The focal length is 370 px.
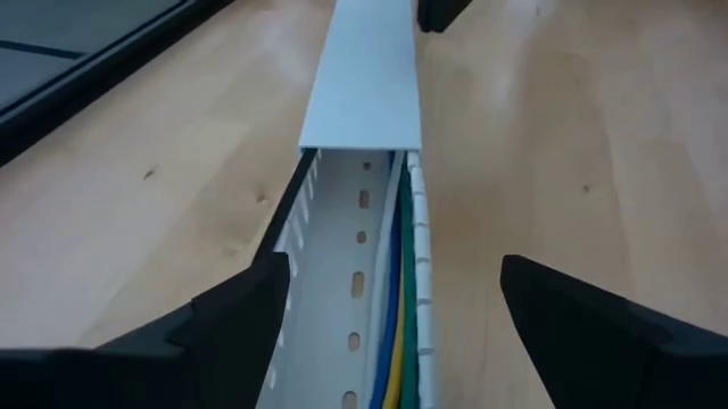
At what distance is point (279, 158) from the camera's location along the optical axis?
215mm

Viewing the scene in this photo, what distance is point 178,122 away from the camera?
23.9cm

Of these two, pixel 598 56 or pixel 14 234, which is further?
pixel 598 56

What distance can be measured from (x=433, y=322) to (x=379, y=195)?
7.0 cm

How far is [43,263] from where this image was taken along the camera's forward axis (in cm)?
16.9

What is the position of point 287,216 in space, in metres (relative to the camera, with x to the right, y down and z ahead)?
(-0.029, 0.003, 0.133)

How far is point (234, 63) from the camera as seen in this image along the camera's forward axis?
28.9cm

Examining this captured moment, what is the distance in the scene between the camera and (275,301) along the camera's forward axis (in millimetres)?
96

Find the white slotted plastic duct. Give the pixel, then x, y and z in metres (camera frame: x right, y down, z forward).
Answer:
[358,216], at (-0.004, 0.004, 0.183)

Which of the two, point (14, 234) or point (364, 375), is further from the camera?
point (14, 234)

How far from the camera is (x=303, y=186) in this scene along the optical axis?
5.58 inches

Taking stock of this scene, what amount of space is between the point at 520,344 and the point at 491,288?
0.025m

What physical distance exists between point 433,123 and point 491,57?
0.100 metres

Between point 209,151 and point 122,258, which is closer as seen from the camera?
point 122,258

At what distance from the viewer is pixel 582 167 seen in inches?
8.12

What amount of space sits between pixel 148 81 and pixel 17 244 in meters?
0.149

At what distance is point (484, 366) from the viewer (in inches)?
5.42

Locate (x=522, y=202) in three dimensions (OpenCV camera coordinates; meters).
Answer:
(0.081, -0.003, 0.190)
